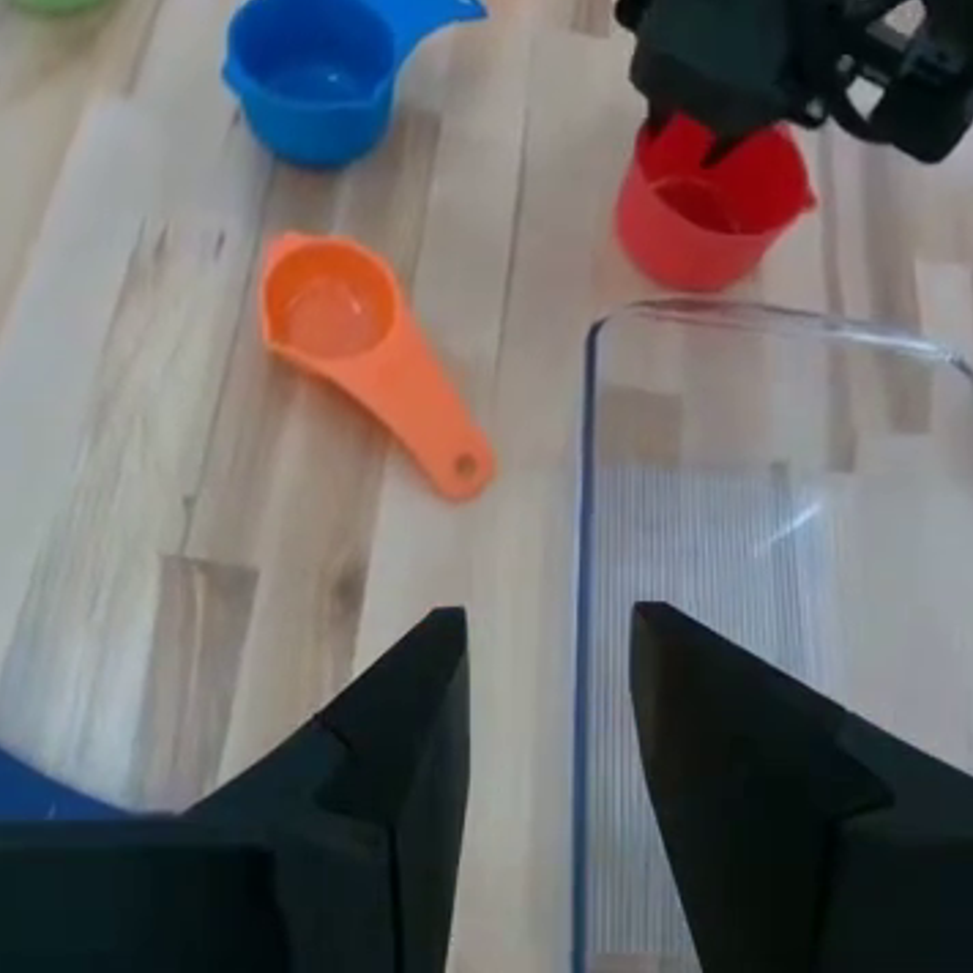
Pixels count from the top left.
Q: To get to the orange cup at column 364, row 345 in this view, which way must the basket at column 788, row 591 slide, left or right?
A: left
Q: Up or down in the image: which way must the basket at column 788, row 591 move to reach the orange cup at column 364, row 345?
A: up
